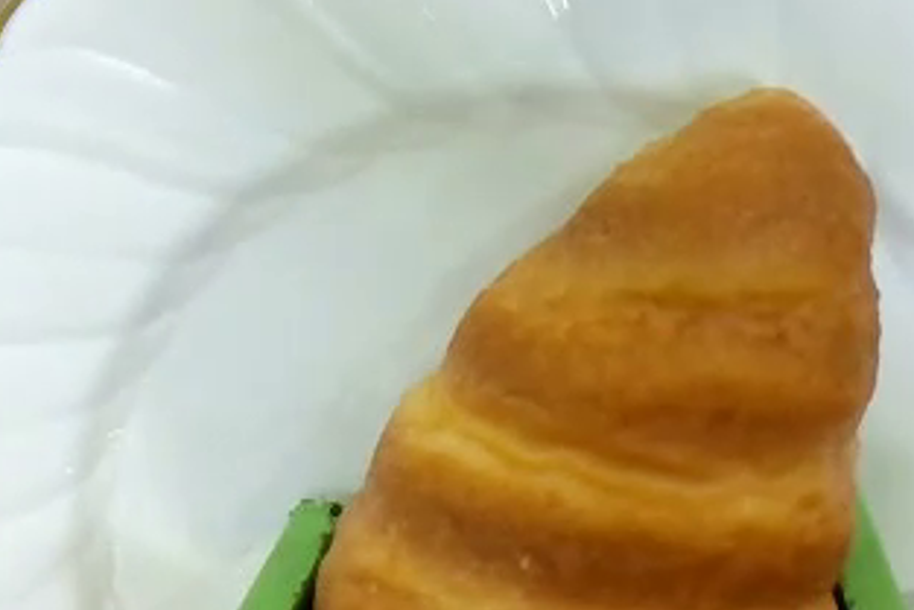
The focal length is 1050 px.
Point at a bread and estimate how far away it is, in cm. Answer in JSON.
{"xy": [617, 453], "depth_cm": 11.0}
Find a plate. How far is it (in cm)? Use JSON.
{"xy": [316, 100], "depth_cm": 13.2}
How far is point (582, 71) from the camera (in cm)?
13.3
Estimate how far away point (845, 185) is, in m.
0.115
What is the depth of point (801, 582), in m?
0.111
